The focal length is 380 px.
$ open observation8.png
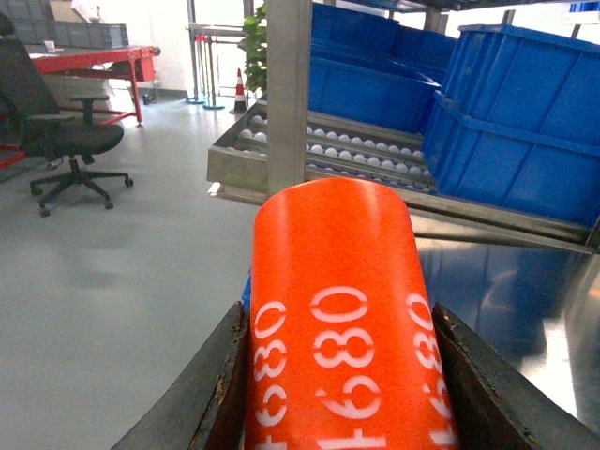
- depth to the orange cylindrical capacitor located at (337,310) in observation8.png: 3.0 inches
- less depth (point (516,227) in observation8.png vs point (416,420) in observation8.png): point (416,420) in observation8.png
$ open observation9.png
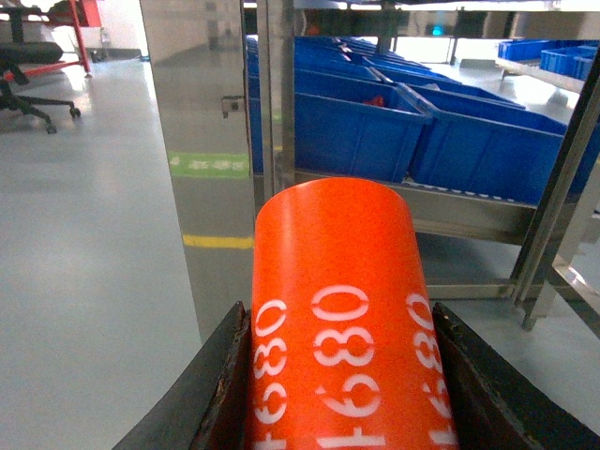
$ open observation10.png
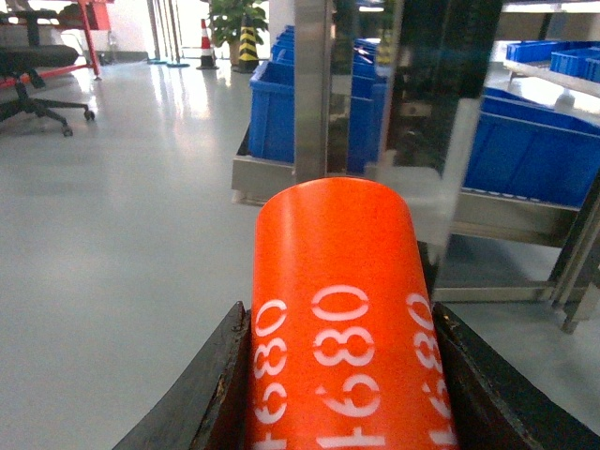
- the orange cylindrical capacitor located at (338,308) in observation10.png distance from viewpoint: 2.9 inches
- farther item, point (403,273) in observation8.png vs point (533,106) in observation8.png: point (533,106) in observation8.png
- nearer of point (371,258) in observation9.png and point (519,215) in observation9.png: point (371,258) in observation9.png
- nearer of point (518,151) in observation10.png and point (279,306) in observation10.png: point (279,306) in observation10.png
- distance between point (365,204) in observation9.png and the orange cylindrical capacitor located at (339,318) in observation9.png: 1.1 inches
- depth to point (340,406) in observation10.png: 2.6 inches
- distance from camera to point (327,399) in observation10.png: 2.6 inches
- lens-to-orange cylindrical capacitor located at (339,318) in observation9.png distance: 2.9 inches
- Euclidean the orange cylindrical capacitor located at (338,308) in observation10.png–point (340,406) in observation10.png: 0.7 inches
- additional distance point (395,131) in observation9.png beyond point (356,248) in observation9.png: 28.7 inches
